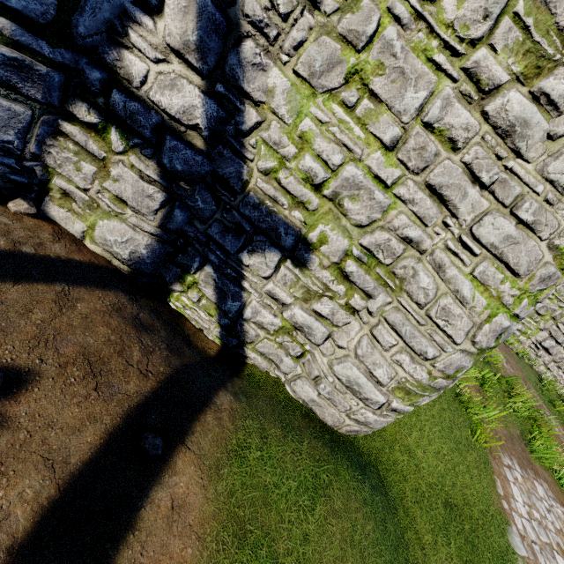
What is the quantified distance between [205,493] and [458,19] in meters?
4.60

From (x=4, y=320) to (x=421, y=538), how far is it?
5.37 meters

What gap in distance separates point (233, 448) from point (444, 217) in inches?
129

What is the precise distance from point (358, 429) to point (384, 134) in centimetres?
384

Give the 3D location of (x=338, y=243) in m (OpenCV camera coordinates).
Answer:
(0.66, -0.45, 3.28)

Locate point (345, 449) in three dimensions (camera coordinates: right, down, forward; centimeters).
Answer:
(85, 226, 380)

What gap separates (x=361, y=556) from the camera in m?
2.80

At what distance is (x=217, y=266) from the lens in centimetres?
364

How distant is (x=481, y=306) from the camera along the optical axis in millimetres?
3033

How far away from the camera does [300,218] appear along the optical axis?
325cm

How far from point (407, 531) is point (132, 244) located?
5.16 m

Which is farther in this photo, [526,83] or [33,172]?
[33,172]

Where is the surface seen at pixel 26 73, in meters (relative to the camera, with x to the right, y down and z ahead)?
(-2.28, -1.86, 2.52)

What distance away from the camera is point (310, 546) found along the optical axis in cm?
253

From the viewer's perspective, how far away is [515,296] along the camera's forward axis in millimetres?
3004

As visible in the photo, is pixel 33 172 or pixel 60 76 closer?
pixel 60 76

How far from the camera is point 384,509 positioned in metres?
3.56

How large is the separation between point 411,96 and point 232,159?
74.3 inches

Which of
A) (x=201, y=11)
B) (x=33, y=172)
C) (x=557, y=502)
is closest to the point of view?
(x=201, y=11)

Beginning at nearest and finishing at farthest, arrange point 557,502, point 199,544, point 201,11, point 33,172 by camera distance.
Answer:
point 199,544, point 201,11, point 33,172, point 557,502

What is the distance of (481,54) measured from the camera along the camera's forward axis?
2.53 metres

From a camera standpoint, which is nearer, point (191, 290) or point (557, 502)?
point (191, 290)

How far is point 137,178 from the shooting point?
10.4 ft
